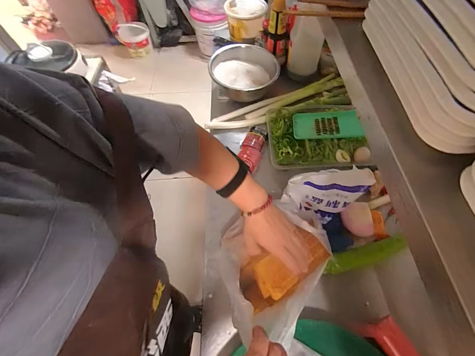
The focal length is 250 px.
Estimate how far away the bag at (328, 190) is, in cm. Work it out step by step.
Endpoints: (281, 197), (376, 182)
True size ≈ 20.1 cm
Apparent size = √((376 - 281)² + (197 - 182)²) = 96 px
Depth = focal length × true size / apparent size = 250 × 20.1 / 96 = 52.3 cm
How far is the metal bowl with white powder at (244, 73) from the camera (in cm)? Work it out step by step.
Endpoints: (208, 72), (280, 72)
True size ≈ 25.3 cm
Apparent size = 280 - 208 = 72 px
Depth = focal length × true size / apparent size = 250 × 25.3 / 72 = 87.8 cm
